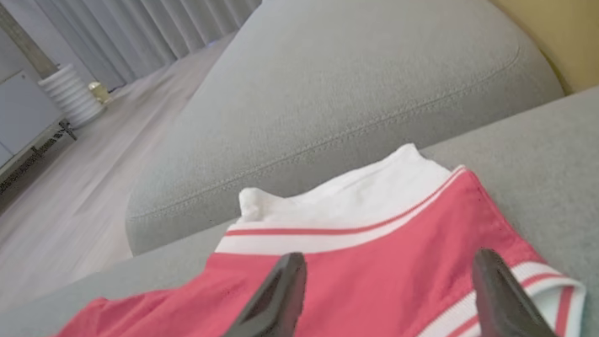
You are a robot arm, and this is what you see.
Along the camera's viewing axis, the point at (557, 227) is 157mm out.
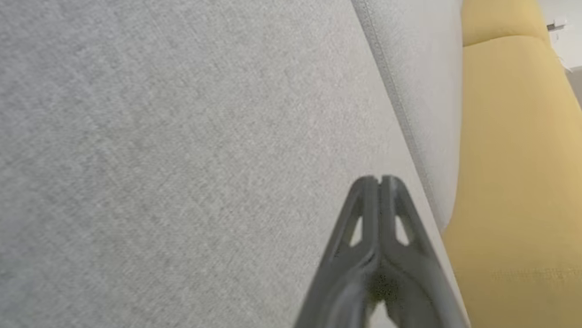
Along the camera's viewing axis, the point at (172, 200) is 174mm out.
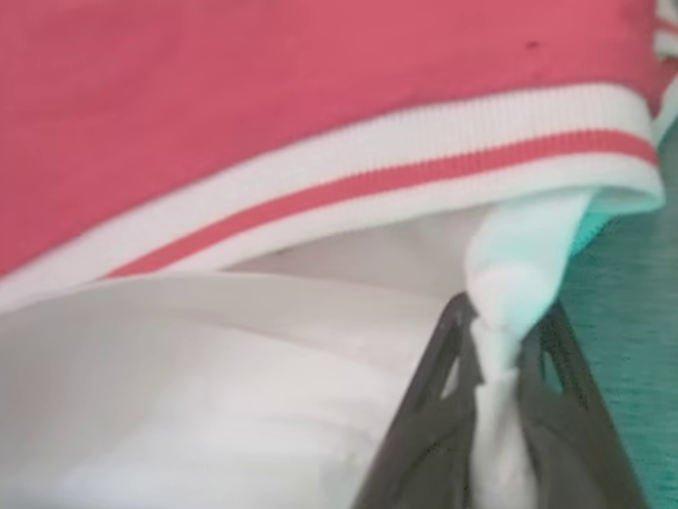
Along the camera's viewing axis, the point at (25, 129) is 141mm out.
